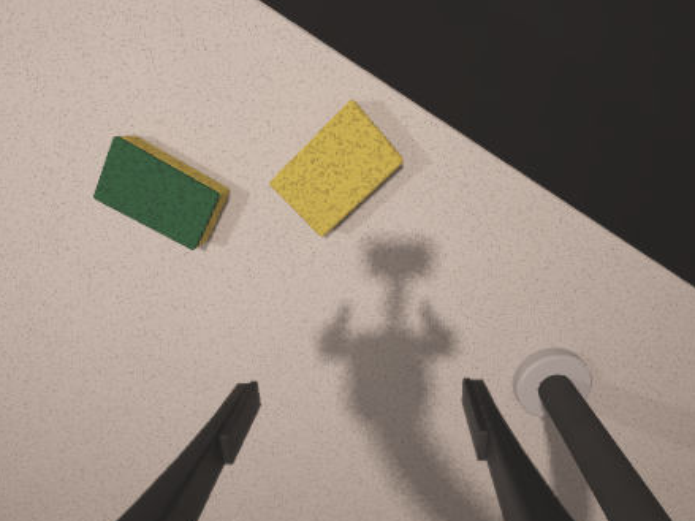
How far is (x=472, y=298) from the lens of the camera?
17.74 inches

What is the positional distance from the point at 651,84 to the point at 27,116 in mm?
1346

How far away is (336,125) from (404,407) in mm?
341

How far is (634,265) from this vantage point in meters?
0.423

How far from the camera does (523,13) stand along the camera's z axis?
1.063m

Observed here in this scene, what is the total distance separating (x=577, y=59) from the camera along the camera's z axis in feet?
3.545

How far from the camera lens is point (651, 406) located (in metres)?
0.475

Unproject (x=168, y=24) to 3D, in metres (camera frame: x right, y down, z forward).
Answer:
(-0.152, -0.204, 0.396)

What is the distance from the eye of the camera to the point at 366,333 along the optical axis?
0.475 metres

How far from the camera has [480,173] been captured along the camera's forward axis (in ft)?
1.341

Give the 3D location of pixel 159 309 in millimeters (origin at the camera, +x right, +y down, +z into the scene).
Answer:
(-209, 59, 486)

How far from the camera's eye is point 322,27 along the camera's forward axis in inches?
44.07
